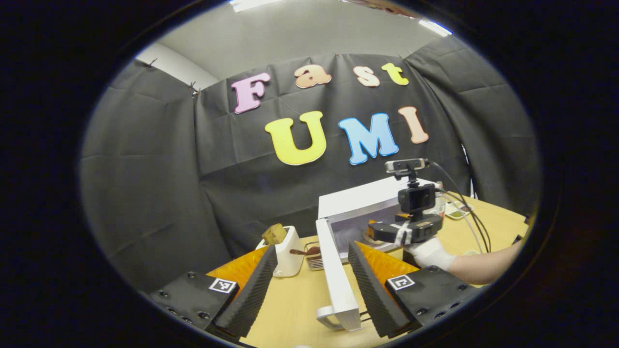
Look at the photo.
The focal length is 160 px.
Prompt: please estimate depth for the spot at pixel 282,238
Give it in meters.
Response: 0.584 m

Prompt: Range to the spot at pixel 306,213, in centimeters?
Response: 86.9 cm

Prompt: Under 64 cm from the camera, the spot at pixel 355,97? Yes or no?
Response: No

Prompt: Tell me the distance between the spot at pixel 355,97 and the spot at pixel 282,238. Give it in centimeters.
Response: 106.2 cm

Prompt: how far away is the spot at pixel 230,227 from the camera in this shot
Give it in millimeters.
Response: 834 mm

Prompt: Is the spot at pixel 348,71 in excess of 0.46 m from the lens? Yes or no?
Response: Yes

